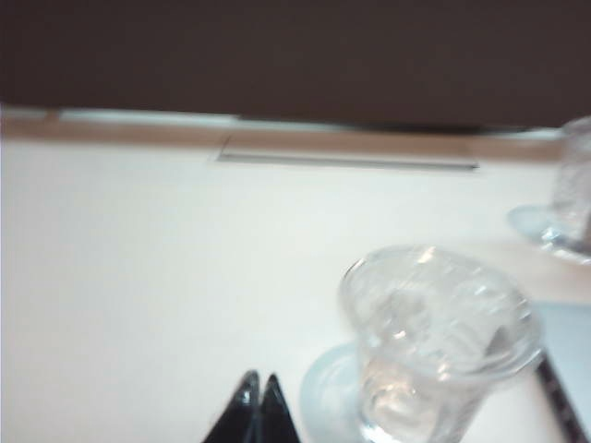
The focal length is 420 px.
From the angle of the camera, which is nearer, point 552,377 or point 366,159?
point 552,377

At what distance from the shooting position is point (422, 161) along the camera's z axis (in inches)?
24.56

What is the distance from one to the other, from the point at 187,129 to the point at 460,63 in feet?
1.445

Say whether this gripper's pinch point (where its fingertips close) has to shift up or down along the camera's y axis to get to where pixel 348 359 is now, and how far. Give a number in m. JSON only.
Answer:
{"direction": "down", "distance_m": 0.063}

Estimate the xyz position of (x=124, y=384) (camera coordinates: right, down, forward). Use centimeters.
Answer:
(-12.1, 11.0, 28.5)

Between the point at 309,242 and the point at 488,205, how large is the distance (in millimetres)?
236

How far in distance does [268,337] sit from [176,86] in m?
0.494

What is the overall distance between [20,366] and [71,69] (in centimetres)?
53.0

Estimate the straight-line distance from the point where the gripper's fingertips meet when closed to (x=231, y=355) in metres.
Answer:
0.226

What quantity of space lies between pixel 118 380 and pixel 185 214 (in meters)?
0.219

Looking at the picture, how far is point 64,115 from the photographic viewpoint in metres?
0.733

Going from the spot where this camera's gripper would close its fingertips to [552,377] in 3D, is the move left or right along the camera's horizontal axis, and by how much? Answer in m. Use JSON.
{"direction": "right", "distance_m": 0.176}

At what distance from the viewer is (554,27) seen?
59.3cm

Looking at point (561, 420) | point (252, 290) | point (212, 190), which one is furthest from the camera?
point (212, 190)

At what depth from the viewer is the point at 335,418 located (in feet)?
0.881

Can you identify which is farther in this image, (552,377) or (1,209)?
(1,209)

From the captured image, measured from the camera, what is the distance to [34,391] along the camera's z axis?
0.278m

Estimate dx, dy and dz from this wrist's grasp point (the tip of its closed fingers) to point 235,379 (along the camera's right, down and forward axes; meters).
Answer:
(-0.037, 0.071, 0.196)

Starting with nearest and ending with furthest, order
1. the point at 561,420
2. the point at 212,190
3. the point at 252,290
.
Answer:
1. the point at 561,420
2. the point at 252,290
3. the point at 212,190

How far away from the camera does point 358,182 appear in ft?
1.826

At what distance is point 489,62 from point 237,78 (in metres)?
0.381

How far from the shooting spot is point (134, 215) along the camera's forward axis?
1.531ft

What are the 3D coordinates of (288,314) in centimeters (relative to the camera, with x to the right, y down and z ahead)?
(-1.2, 7.6, 34.5)

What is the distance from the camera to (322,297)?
36.4 cm

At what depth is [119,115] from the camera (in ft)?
2.367

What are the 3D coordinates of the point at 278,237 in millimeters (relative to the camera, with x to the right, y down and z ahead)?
(-26, 16, 439)

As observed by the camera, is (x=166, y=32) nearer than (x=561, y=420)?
No
